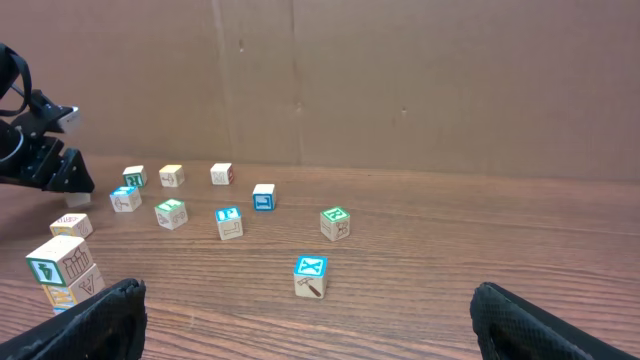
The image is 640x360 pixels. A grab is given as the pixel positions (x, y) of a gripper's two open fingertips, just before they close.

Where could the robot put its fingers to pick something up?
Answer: [[313, 229], [356, 229]]

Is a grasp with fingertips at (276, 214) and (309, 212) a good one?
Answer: No

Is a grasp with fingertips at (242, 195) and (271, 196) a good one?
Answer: No

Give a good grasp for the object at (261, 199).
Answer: [[248, 205], [280, 204]]

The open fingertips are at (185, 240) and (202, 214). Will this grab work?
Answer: No

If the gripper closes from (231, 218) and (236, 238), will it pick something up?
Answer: Yes

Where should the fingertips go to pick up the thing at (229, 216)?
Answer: [[210, 232], [249, 224]]

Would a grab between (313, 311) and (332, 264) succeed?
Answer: Yes

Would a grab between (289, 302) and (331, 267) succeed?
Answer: Yes

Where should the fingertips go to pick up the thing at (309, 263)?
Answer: [[287, 280], [337, 286]]

